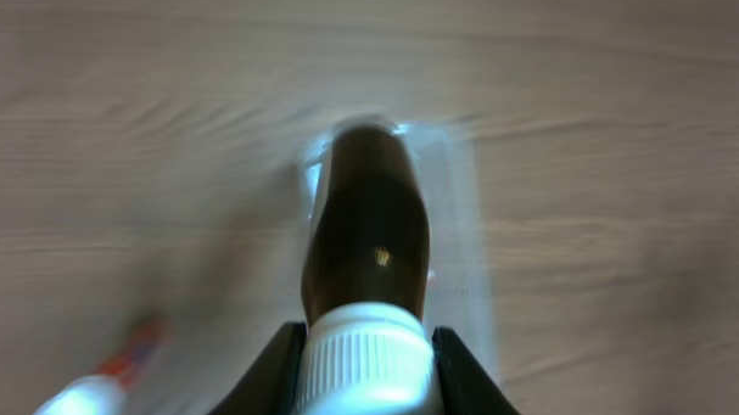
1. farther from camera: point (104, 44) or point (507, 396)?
point (507, 396)
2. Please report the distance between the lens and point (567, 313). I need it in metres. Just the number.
0.476
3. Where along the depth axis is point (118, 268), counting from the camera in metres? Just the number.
0.362
